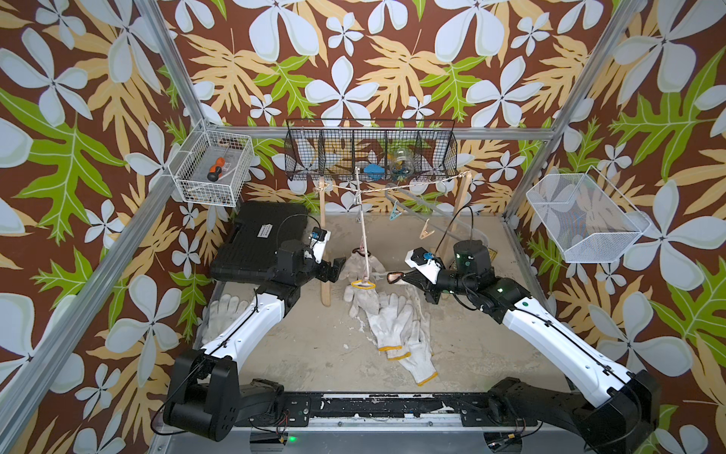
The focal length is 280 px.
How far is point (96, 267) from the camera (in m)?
0.56
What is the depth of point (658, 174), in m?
0.62
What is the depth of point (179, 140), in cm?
82.7
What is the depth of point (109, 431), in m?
0.59
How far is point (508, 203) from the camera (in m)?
1.23
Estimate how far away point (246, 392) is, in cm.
54.7
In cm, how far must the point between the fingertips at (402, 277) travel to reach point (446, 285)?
13.1
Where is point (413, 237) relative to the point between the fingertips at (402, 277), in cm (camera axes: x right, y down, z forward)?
4.6, -10.9, 8.6
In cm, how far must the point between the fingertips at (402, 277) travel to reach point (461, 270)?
17.6
